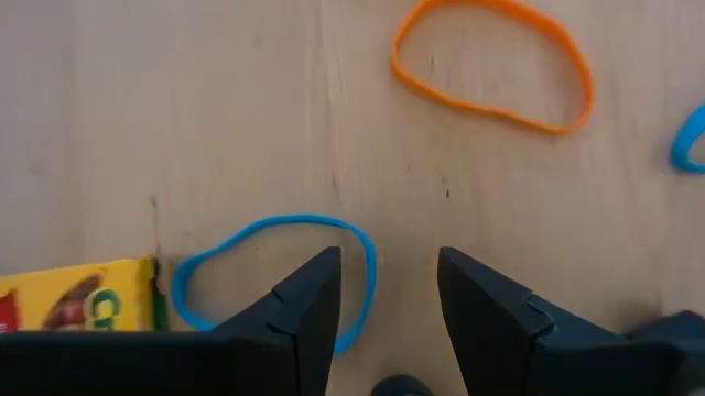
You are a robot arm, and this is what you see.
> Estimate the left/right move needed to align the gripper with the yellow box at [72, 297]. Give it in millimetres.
left: 102 mm
